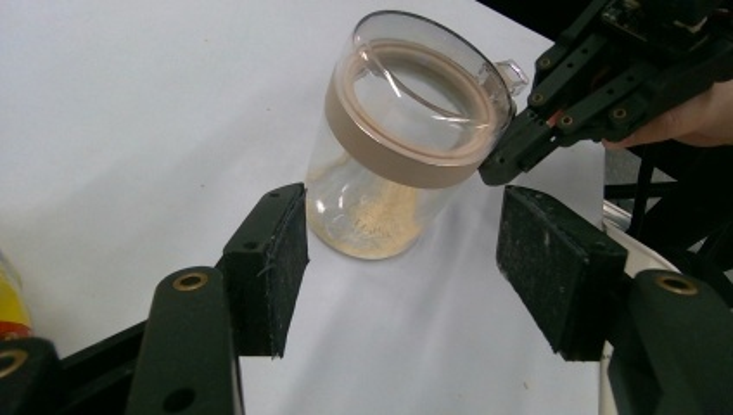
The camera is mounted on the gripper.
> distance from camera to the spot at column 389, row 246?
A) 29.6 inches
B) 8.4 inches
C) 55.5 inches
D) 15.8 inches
B)
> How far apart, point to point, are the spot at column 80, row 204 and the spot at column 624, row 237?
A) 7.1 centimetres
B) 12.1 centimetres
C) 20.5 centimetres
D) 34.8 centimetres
D)
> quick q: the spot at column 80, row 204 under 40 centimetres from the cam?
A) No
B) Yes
B)
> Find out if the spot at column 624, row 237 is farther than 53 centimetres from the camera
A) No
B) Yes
A)
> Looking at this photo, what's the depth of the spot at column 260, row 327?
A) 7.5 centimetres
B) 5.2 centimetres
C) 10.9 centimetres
A)
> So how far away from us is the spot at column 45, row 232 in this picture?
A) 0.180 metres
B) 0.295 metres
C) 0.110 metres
A)
